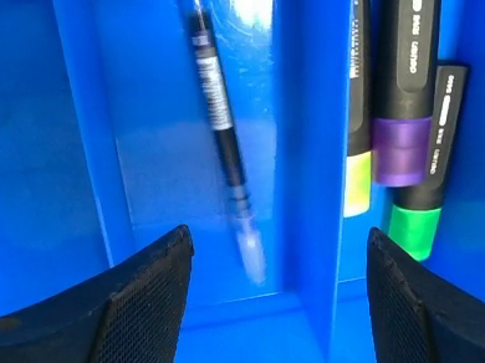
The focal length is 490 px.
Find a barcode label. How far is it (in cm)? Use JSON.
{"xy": [210, 73], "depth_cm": 19.7}
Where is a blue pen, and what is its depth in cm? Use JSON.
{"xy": [199, 20], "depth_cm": 18.9}
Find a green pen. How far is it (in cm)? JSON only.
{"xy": [417, 204], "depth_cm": 24.6}
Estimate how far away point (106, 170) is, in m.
0.178
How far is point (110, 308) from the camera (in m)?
0.085
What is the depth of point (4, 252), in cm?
21.6
